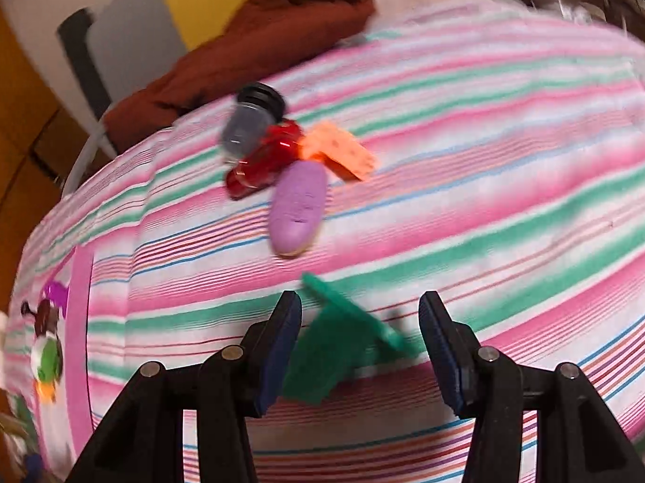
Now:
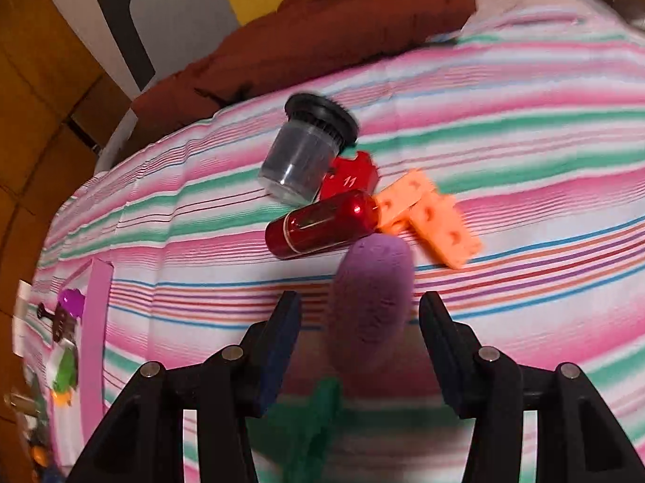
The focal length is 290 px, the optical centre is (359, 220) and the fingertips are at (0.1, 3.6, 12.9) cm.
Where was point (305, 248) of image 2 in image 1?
[252, 182]
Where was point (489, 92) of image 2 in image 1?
[387, 69]
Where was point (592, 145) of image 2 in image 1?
[471, 92]
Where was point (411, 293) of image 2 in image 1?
[324, 200]
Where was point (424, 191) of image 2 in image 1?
[333, 132]
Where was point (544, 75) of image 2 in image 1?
[434, 52]
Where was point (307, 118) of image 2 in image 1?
[250, 100]
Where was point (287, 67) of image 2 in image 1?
[232, 77]
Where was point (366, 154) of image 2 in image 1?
[293, 121]
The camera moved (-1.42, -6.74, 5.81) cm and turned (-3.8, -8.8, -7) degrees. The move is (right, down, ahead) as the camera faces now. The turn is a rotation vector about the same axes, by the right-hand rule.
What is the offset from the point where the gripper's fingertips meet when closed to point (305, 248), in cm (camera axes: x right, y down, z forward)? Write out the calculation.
In image 1: (252, 182)
Lens distortion: small
Without the rotation = (252, 182) rotated by (3.8, 8.8, 7) degrees = (306, 154)
Disparity in y = 154 - 248 = -94 px
Pixels from centre = 154 - 220 = -66 px
Depth = (focal length · move down - pixels from centre · move ahead) / disparity = (290 · (-6.74) - (-66) · 5.81) / (-94) = (-1954.6 - (-383.46)) / (-94) = -1571.14 / (-94) = 16.7 cm
Right of the camera = (x - centre x) · depth / focal length = (305 - 359) · 16.7 / 290 = -3.1 cm
Down from the camera = (y - centre y) · depth / focal length = (248 - 220) · 16.7 / 290 = 1.6 cm
From the fingertips = (right, down, depth) - fingertips = (-3.1, 1.6, 16.7) - (0.1, 3.6, 12.9) = (-3.2, -2.0, 3.8) cm
Between the fingers? no
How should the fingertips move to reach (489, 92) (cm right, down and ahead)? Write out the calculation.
In image 1: (387, 69)
Lens distortion: noticeable, but triangulation still works here
Without the rotation = (387, 69) rotated by (3.8, 8.8, 7) degrees = (456, 46)
Disparity in y = 46 - 92 = -46 px
Pixels from centre = 46 - 220 = -174 px
Depth = (focal length · move down - pixels from centre · move ahead) / disparity = (290 · (-6.74) - (-174) · 5.81) / (-46) = (-1954.6 - (-1010.94)) / (-46) = -943.66 / (-46) = 20.5 cm
Right of the camera ≈ 10.8 cm
Down from the camera ≈ -10.6 cm
From the fingertips = (right, down, depth) - fingertips = (10.8, -10.6, 20.5) - (0.1, 3.6, 12.9) = (10.7, -14.2, 7.6) cm
Between the fingers? no
